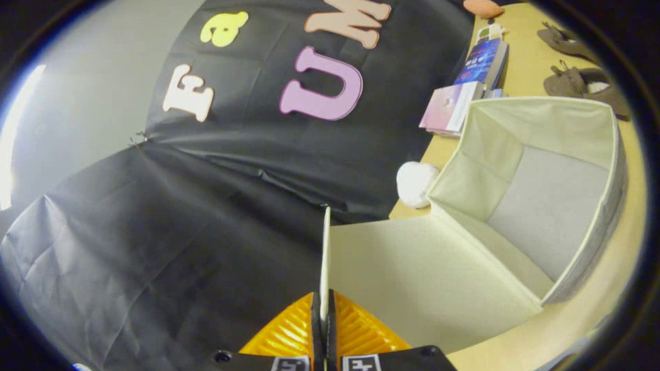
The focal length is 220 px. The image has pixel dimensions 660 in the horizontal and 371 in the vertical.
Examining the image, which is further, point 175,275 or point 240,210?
point 240,210

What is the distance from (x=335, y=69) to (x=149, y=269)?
1013mm

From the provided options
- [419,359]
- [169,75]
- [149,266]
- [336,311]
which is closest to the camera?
[419,359]

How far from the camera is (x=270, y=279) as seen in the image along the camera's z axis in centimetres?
58.9

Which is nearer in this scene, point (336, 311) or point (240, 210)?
point (336, 311)

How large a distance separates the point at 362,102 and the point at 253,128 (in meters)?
0.463

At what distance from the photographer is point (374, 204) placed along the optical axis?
102.6 cm

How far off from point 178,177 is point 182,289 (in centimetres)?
51.1

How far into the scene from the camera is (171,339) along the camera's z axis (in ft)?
1.021

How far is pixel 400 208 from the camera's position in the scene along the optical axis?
2.653 ft

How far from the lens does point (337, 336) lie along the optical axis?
83 millimetres

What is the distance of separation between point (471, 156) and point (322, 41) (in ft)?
2.579

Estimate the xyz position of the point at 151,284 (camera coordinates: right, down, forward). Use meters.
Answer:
(-0.492, 0.292, 0.406)

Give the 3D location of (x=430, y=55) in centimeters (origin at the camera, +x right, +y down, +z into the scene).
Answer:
(42.3, -64.7, 72.5)

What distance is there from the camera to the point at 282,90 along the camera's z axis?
81.6 cm

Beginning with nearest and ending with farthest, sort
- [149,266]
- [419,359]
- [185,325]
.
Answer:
1. [419,359]
2. [185,325]
3. [149,266]

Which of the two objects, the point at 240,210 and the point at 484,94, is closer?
the point at 484,94

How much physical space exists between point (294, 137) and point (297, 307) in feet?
2.815

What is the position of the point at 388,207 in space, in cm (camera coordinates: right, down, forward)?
(27.7, 11.5, 103.0)

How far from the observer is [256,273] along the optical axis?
587mm

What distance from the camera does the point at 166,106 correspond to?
0.801 m

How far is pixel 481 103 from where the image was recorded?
27.4 cm

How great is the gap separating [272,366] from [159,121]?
1220 mm
